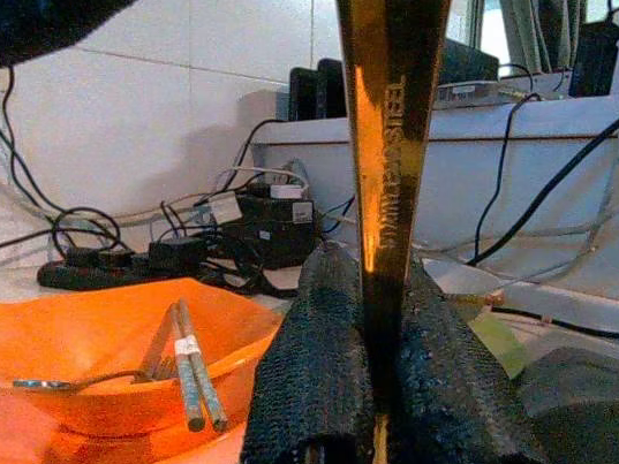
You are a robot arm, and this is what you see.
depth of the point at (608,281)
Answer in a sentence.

The point at (608,281) appears at a camera distance of 433 millimeters.

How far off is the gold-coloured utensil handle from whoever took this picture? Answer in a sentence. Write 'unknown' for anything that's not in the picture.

Seen from the camera, the gold-coloured utensil handle lies at a depth of 60 millimeters.

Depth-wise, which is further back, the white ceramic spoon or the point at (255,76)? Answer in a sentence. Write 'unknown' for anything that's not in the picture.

unknown

